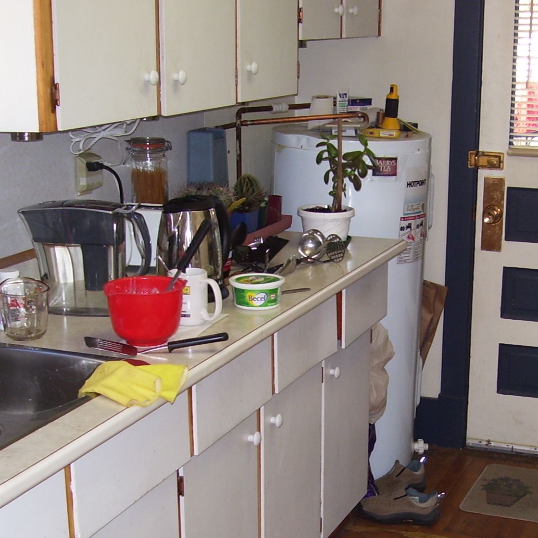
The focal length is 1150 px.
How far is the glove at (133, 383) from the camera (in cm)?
222.4
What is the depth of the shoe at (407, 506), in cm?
378.9
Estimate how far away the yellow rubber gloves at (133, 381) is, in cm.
222.4
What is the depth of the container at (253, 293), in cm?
282.6
